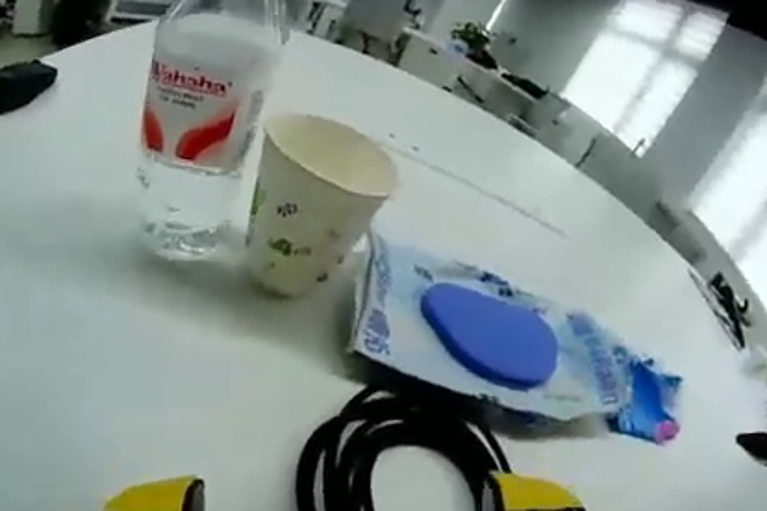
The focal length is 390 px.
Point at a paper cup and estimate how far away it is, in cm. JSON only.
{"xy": [312, 206], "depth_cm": 16.2}
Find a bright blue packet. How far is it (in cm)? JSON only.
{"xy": [636, 400], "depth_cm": 27.9}
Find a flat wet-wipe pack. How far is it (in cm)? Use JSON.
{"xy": [488, 339], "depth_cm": 23.3}
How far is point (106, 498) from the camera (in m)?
0.115
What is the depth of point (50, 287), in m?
0.158
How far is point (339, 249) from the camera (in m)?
0.185
